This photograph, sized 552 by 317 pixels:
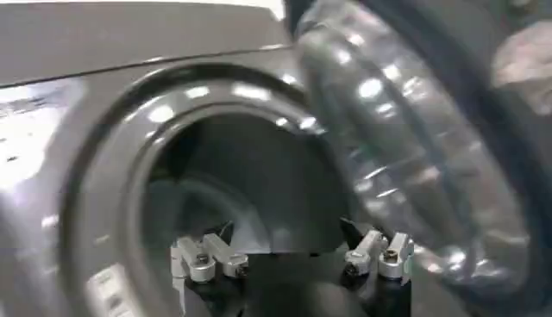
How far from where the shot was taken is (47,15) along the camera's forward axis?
458mm

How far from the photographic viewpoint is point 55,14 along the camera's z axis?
18.30 inches

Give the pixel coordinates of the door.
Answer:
[388,146]
